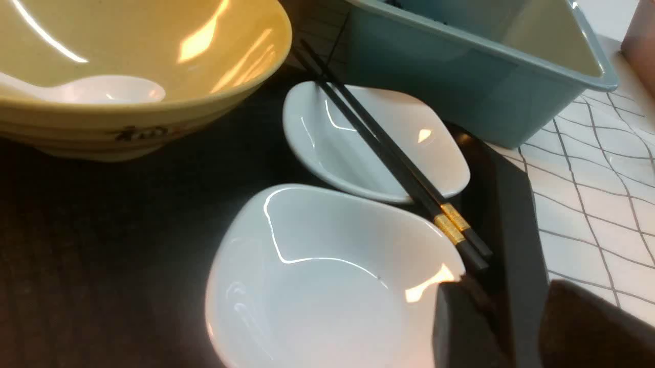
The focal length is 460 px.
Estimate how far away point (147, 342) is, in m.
0.216
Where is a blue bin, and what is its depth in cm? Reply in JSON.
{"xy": [499, 59], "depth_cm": 33.3}
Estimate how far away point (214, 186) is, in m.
0.292
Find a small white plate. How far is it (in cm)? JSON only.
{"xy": [330, 265], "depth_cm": 27.0}
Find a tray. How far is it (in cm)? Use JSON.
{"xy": [112, 226], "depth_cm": 25.4}
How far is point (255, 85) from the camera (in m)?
0.233
